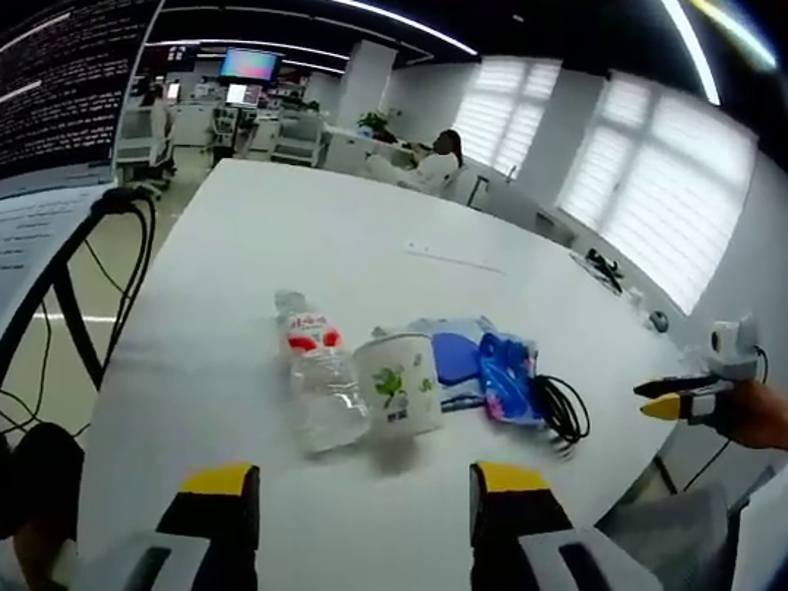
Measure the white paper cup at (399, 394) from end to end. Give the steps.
Real span ≈ 8.3 cm
Edges: (389, 337), (407, 436)
Span in pixels = sqrt((407 - 389)^2 + (436 - 337)^2) = 101 px
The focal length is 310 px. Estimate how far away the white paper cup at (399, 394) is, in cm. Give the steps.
Depth = focal length * real span / span in pixels = 310 * 8.3 / 101 = 25.5 cm
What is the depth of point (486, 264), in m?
0.717
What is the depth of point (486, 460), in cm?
28.0
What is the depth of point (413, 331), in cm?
38.2
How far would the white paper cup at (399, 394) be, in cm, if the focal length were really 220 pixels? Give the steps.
Depth = focal length * real span / span in pixels = 220 * 8.3 / 101 = 18.1 cm
